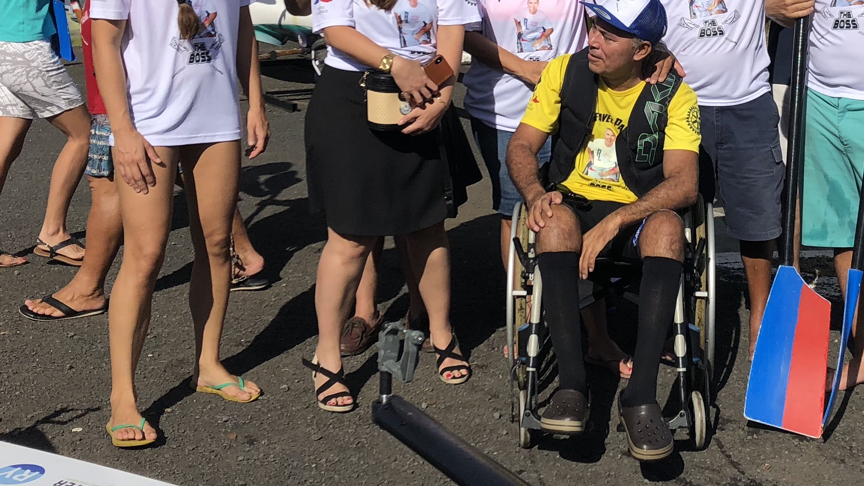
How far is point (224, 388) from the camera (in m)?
4.338
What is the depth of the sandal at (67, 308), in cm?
535.0
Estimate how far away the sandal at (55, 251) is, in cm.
588.9
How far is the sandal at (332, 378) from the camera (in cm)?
440.9
